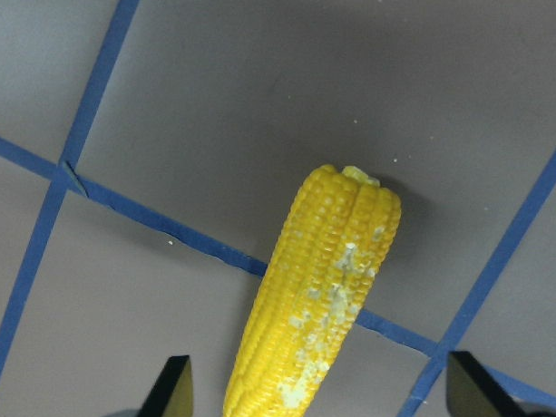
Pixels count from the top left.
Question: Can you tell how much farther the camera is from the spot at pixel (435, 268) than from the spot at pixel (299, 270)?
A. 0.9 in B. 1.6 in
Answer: B

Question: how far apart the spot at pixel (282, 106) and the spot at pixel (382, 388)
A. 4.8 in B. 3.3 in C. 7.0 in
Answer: C

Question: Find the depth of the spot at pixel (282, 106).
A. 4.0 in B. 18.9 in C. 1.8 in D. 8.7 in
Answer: D

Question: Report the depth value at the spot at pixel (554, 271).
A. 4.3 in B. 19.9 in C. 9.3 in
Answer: C

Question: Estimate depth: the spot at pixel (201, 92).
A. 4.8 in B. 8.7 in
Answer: B

